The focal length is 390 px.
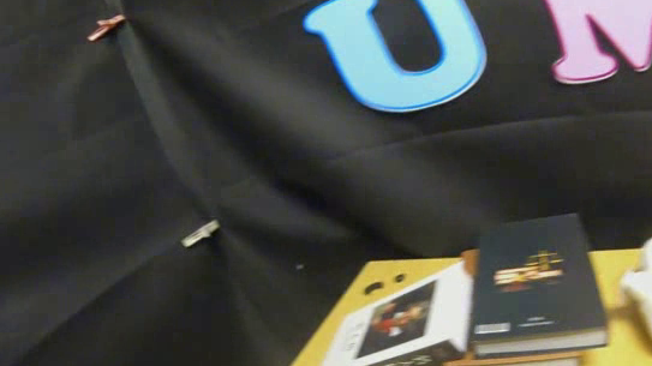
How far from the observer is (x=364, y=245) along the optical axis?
0.972m

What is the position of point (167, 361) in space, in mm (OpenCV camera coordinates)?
(-410, 477, 822)

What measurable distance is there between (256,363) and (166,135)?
769mm

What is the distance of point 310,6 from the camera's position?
74.9cm

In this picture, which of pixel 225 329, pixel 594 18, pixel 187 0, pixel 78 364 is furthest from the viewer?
pixel 225 329

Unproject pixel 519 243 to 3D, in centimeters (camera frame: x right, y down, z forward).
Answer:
(29.7, 9.7, 54.9)

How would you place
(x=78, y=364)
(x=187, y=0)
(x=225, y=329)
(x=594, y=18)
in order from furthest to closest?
(x=225, y=329) → (x=187, y=0) → (x=78, y=364) → (x=594, y=18)

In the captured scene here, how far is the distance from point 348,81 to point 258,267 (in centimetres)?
60.8

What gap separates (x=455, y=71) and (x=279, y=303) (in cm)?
81.6

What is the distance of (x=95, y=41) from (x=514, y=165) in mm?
1070

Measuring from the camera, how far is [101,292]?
2.504ft

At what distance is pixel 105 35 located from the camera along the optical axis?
0.877m

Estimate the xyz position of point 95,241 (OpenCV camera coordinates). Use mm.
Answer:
(-533, 122, 786)

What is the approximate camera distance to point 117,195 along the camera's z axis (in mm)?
856

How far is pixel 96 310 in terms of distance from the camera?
0.738 meters

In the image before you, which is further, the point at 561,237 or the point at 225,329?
the point at 225,329

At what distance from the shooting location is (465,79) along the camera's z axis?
2.237 ft

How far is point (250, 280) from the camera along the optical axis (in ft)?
3.464

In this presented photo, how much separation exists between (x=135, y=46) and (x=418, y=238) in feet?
3.043

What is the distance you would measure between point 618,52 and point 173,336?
3.883 ft

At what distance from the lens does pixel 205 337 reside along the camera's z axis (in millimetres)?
927

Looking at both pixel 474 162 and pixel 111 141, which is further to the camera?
pixel 111 141

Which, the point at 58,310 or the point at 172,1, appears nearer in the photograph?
the point at 58,310
